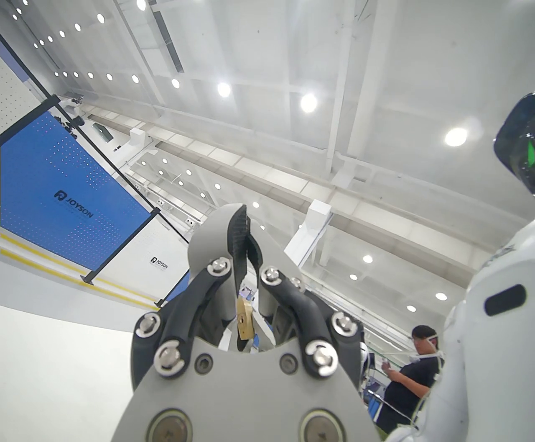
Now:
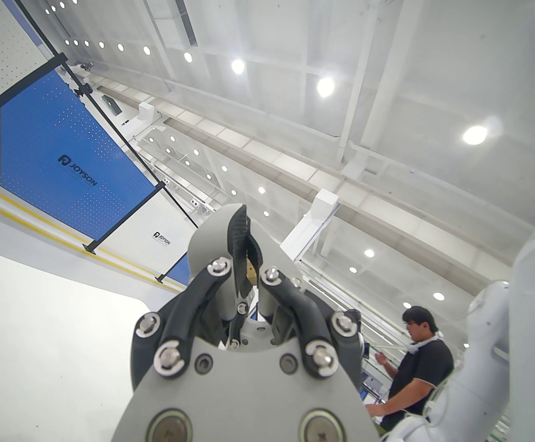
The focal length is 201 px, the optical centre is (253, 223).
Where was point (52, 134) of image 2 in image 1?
[47, 172]
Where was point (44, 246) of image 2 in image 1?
[43, 282]
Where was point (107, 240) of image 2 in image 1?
[105, 269]
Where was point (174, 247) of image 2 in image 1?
[171, 270]
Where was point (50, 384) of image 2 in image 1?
[72, 427]
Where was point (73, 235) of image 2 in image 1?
[70, 267]
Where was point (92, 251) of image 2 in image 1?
[89, 282]
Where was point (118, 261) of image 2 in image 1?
[116, 290]
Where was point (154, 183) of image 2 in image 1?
[148, 208]
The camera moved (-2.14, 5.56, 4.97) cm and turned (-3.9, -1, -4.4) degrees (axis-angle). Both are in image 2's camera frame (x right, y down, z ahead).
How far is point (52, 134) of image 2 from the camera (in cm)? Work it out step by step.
In image 1: (47, 172)
Lens distortion: too large to triangulate
Depth: about 147.9 cm
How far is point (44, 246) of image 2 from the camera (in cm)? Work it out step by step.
In image 1: (43, 282)
Lens distortion: too large to triangulate
Depth: about 153.6 cm
